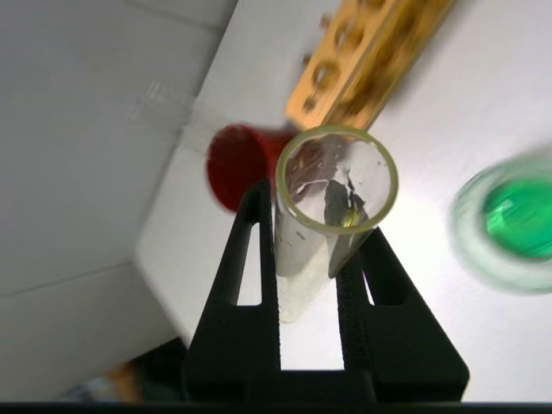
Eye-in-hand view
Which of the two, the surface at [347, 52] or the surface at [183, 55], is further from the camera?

the surface at [183, 55]

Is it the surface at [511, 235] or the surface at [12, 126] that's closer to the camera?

the surface at [511, 235]

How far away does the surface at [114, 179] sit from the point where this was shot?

roughly 48.5 centimeters

